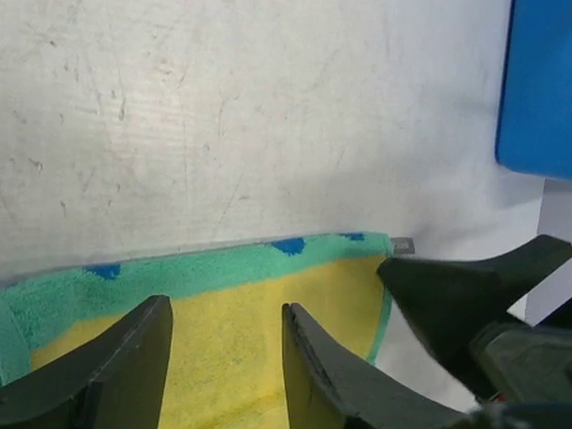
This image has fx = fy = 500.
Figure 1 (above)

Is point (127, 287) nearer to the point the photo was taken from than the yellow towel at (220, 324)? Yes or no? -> Yes.
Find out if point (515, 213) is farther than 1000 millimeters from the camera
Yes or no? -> No.
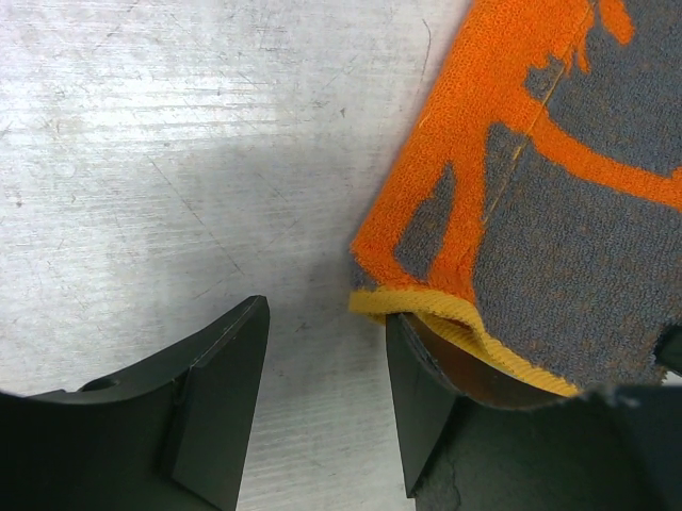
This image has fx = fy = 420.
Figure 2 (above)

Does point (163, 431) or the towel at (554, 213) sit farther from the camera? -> The towel at (554, 213).
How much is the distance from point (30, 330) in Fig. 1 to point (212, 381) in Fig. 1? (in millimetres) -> 102 millimeters.
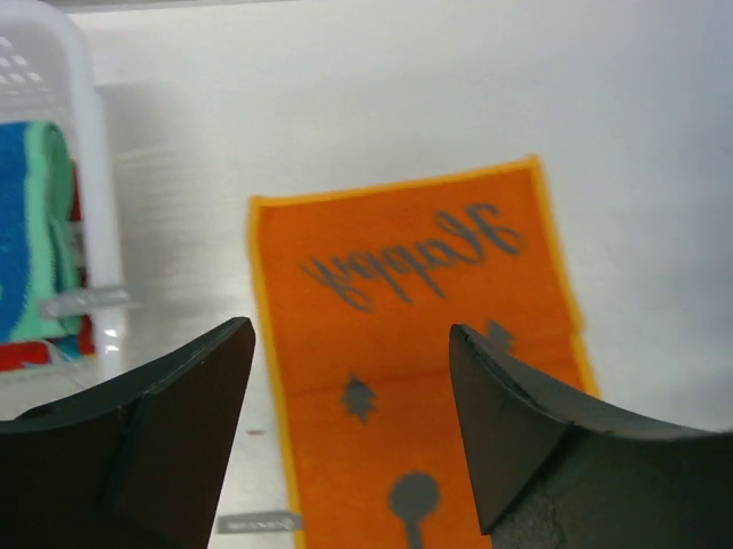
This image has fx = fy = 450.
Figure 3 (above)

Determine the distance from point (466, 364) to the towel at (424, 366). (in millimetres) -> 236 millimeters.
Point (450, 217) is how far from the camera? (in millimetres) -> 368 millimeters.
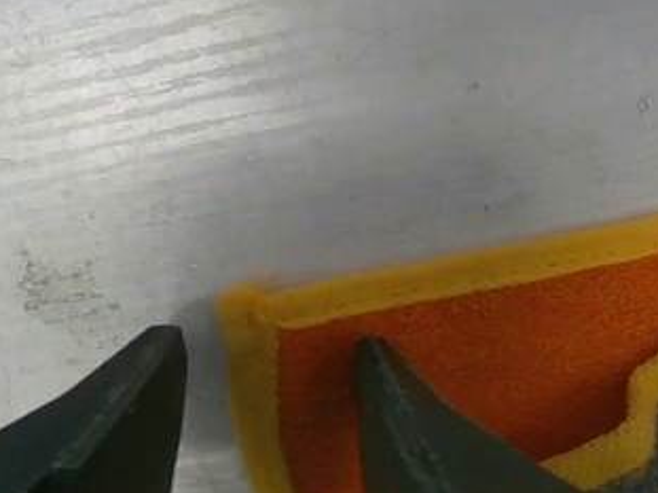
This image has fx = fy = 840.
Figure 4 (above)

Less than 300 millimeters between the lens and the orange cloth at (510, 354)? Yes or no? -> Yes.
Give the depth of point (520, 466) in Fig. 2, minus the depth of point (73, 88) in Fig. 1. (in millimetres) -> -123 millimeters.
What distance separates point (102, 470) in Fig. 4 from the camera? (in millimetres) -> 91 millimeters.
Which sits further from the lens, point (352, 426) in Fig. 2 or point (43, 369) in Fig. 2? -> Point (352, 426) in Fig. 2.
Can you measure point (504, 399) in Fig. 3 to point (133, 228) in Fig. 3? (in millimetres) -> 337 millimeters.
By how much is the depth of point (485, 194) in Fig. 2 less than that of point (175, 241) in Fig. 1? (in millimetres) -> 59 millimeters.
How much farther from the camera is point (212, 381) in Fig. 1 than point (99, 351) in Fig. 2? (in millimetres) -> 87 millimeters.
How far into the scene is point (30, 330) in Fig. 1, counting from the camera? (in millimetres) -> 149 millimeters.
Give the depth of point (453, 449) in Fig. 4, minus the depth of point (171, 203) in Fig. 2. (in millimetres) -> -46 millimeters.
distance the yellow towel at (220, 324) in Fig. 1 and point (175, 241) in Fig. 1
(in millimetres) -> 47 millimeters.
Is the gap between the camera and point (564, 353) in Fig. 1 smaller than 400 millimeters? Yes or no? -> Yes.
